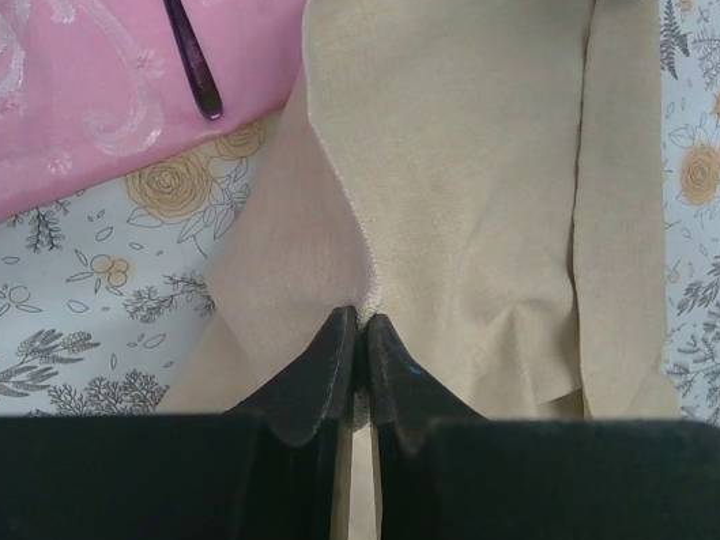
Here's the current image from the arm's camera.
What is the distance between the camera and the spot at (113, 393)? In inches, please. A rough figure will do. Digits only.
10
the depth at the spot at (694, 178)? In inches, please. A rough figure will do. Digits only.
15
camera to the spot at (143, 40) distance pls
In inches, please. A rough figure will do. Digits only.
9
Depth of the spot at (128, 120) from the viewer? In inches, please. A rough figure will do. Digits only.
9
